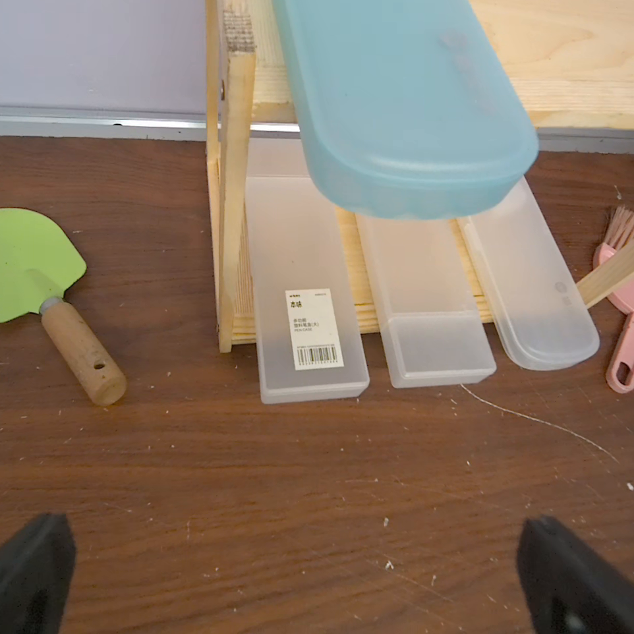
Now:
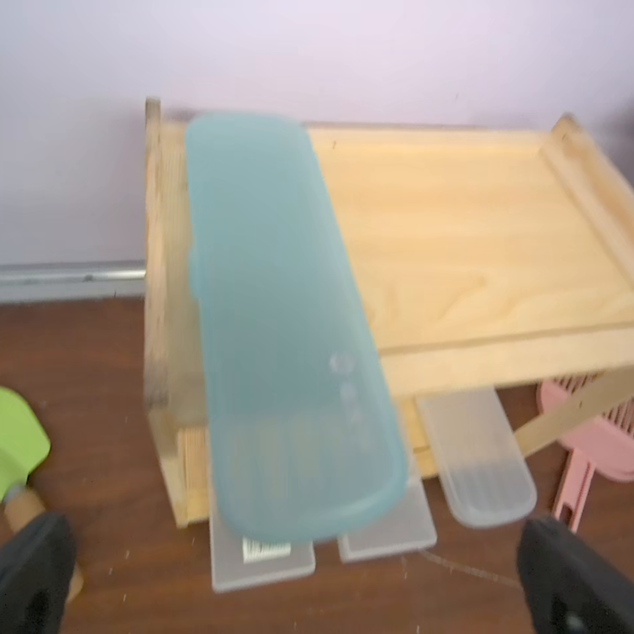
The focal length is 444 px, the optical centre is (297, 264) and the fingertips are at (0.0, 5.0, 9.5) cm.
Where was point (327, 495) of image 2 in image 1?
[443, 149]
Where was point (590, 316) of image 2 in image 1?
out of view
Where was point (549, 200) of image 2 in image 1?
out of view
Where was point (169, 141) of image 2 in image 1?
out of view
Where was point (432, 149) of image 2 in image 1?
out of view
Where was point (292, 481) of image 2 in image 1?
[403, 126]
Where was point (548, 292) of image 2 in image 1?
out of view
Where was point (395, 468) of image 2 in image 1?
[521, 143]
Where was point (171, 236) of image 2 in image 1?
out of view
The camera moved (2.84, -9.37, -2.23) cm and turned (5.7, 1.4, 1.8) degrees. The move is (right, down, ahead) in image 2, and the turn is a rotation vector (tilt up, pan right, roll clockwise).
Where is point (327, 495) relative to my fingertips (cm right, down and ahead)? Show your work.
Same point in image 1: (443, 149)
Lens distortion: small
Corrected for the turn = (443, 149) rotated by (-5.7, -1.4, -1.8) degrees = (425, 192)
Disparity in y = 192 - 495 = -303 px
Pixels from centre = 192 - 264 = -72 px
Depth = (focal length × move down - pixels from centre × move ahead) / disparity = (444 × (-9.37) - (-72) × (-2.23)) / (-303) = (-4160.28 - 160.56) / (-303) = -4320.84 / (-303) = 14.3 cm
Right of the camera ≈ 1.0 cm
Down from the camera ≈ 6.9 cm
Offset = (right, down, depth) - fingertips = (1.0, 6.9, 14.3) - (0.0, 5.0, 9.5) = (1.0, 1.9, 4.8) cm
Between the fingers? no
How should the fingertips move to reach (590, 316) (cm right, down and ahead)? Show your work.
Same point in image 1: out of view, so can't triangulate
Estimated depth ≈ 23.2 cm
Right of the camera ≈ 15.3 cm
Down from the camera ≈ 2.5 cm
Offset = (right, down, depth) - fingertips = (15.3, 2.5, 23.2) - (0.0, 5.0, 9.5) = (15.3, -2.5, 13.7) cm
Between the fingers? no
